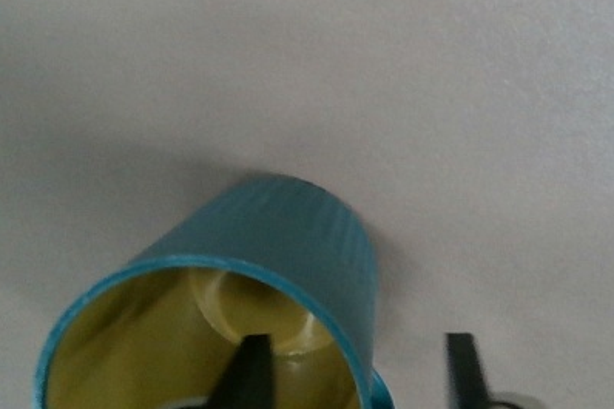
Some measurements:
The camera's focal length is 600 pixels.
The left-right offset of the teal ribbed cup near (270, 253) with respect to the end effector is 2.3 centimetres left.
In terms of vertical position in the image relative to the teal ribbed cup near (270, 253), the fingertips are further down.
